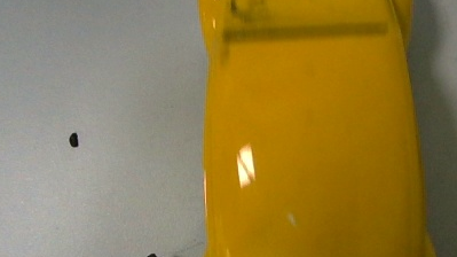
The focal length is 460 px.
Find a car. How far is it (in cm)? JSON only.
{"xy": [315, 187], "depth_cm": 7.3}
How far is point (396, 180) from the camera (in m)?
0.076
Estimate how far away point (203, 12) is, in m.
0.091
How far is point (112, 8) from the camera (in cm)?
11.4
